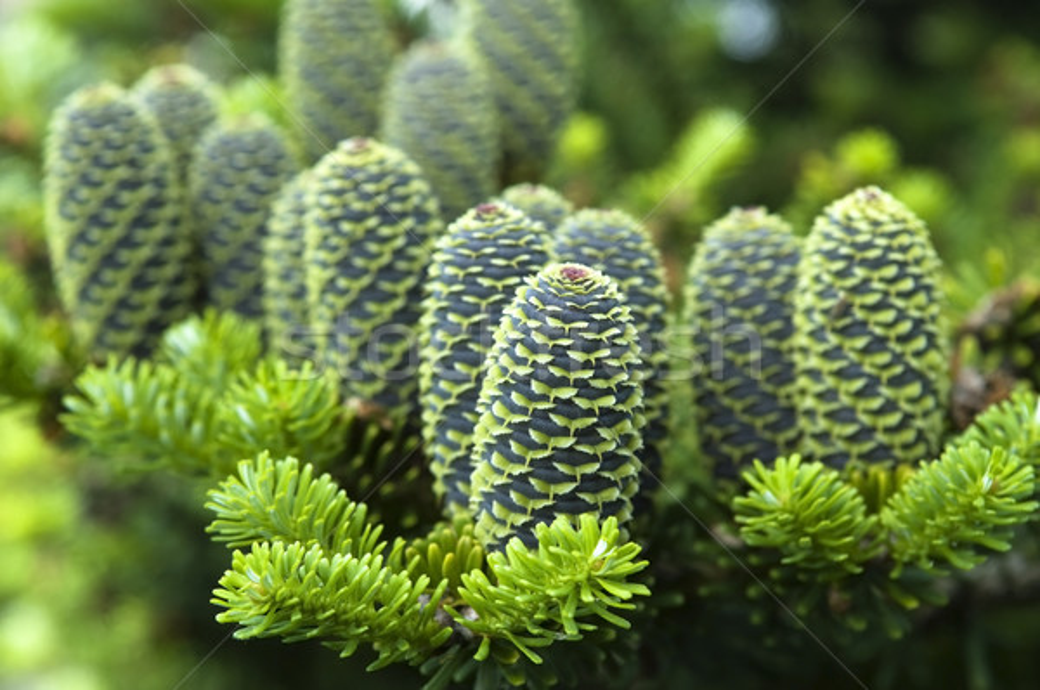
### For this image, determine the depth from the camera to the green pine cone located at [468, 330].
30.9 centimeters

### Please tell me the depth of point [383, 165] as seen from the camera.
34.1 centimeters

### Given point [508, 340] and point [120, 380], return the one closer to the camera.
point [508, 340]

